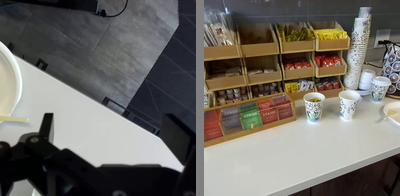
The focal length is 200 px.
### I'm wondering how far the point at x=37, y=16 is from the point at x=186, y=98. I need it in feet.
approximately 4.2 ft

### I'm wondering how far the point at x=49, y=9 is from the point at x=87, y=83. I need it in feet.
approximately 1.8 ft

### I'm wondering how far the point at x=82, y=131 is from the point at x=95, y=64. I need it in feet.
approximately 3.1 ft

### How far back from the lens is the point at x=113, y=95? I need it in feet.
approximately 5.0 ft

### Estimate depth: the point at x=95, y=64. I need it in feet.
approximately 4.6 ft

